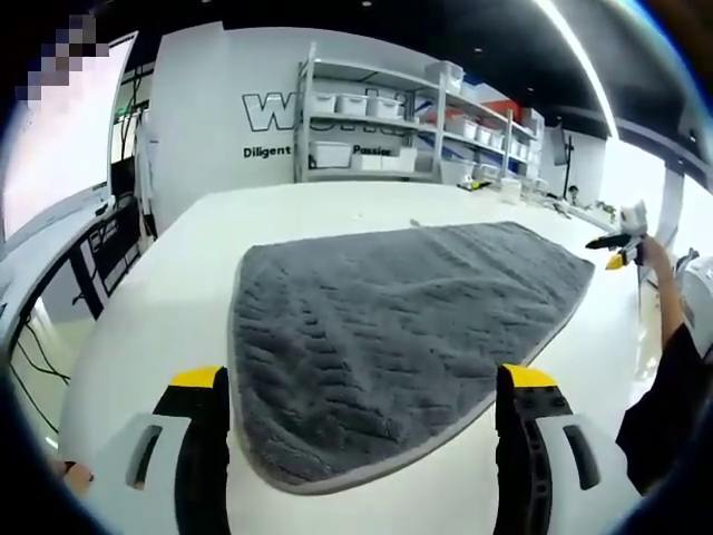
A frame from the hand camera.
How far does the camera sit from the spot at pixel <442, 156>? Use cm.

323.0 cm

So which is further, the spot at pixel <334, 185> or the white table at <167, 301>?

The spot at pixel <334, 185>

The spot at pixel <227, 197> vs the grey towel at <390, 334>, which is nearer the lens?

The grey towel at <390, 334>

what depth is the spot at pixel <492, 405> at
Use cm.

13.5 cm

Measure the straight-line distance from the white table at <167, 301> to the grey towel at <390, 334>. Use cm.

26.3 cm

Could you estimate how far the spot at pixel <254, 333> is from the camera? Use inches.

7.4 in

